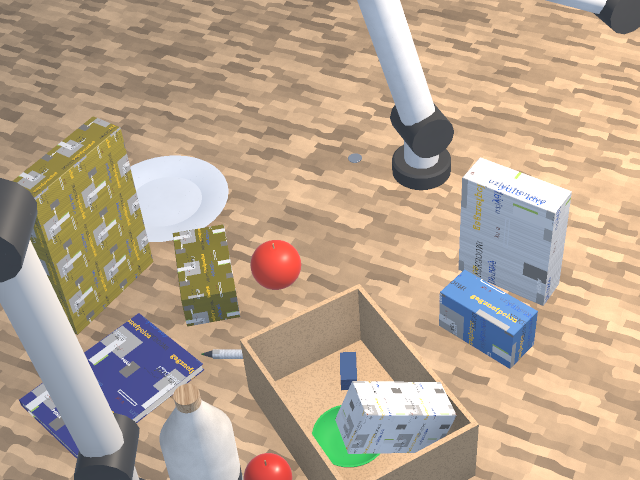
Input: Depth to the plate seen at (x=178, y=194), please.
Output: about 1.93 m
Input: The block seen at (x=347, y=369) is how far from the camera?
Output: about 1.59 m
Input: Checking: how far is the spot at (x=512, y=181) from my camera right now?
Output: about 1.60 m
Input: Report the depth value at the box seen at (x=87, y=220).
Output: about 1.62 m
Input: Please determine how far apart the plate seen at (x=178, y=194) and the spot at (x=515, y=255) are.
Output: about 0.63 m
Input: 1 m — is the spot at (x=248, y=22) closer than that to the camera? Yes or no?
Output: no
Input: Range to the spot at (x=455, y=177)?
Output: about 1.92 m
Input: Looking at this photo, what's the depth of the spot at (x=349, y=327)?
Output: about 1.63 m
